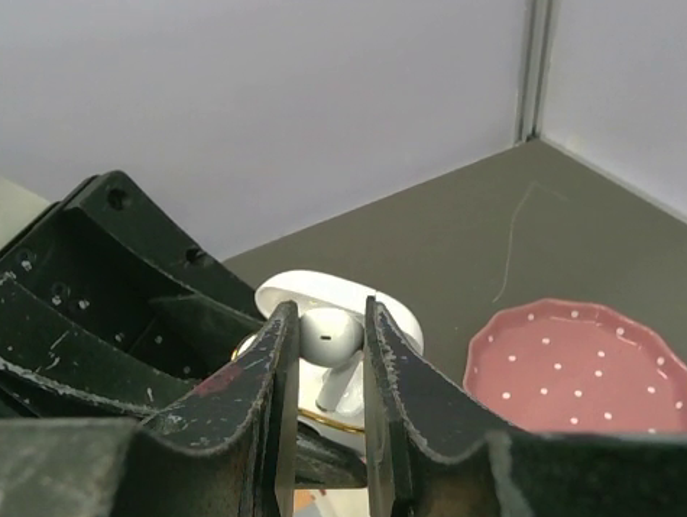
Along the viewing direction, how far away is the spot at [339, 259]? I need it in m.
0.683 m from the camera.

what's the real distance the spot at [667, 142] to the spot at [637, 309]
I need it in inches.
9.8 in or so.

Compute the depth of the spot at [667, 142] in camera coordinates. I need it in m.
It's roughly 0.695 m from the lens.

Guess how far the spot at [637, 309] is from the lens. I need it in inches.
That's 22.9 in.

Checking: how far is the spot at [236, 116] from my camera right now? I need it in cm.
That's 65.9 cm.

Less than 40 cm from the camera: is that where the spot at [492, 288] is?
Nope

